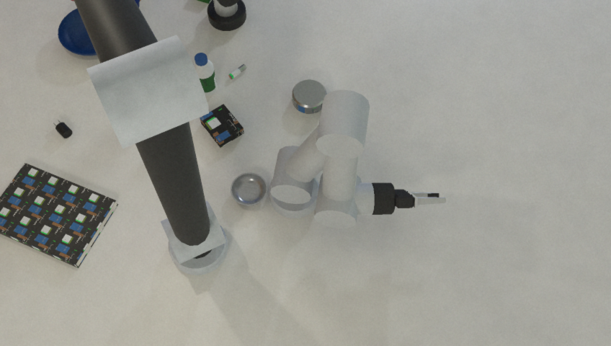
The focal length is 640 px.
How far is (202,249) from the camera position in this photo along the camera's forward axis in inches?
51.56

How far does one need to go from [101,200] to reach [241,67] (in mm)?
481

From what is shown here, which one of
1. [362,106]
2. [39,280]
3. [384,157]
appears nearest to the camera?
[362,106]

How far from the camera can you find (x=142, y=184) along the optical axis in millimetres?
1487

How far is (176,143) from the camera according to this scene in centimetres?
79.7

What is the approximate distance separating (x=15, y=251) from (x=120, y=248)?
0.229 meters

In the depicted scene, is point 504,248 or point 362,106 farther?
point 504,248

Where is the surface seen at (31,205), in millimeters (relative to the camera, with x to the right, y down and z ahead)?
(-614, 73, 1436)

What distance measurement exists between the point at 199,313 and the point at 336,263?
0.312 m

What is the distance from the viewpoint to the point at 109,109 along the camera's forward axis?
0.669 m

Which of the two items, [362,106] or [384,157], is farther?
[384,157]

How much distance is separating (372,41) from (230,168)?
0.520 metres

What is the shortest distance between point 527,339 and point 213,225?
0.687 meters

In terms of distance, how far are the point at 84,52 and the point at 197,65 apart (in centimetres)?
34.6

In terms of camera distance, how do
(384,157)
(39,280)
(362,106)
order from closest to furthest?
(362,106), (39,280), (384,157)

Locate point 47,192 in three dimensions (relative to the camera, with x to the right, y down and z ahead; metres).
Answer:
(-0.584, 0.043, 1.453)

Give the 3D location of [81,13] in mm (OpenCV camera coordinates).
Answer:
(-294, -210, 842)

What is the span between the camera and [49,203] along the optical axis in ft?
4.722

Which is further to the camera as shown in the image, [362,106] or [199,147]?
[199,147]

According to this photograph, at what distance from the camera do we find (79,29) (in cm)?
169.4

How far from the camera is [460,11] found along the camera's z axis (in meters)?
1.745

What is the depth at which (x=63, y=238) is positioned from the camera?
1400mm

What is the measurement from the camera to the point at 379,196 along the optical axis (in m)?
1.322
